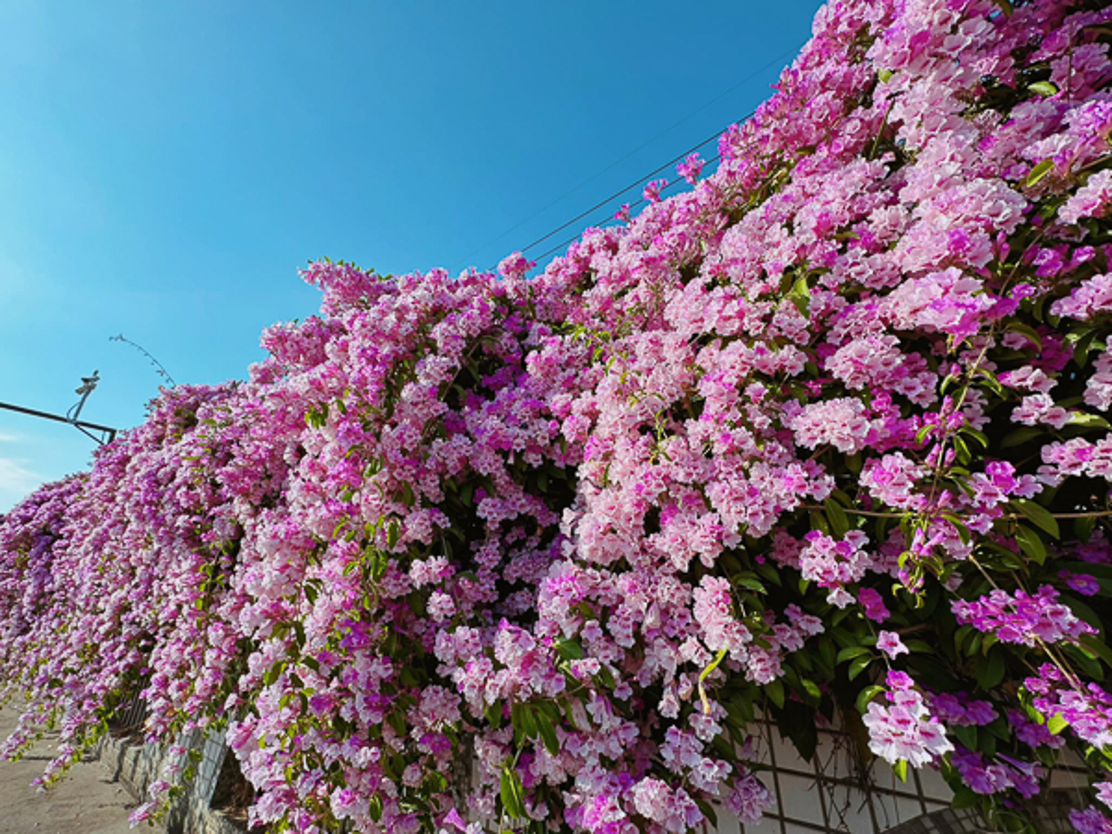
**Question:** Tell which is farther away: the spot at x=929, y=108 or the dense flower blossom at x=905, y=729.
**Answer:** the spot at x=929, y=108

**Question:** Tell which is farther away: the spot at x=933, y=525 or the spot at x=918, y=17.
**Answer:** the spot at x=918, y=17

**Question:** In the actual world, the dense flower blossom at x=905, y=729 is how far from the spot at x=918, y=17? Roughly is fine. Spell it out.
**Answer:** one hundred fifty-one centimetres

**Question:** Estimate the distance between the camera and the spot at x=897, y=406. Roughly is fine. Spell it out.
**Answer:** one hundred twenty-five centimetres

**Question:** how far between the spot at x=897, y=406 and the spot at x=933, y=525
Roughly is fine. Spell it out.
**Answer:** twenty-five centimetres

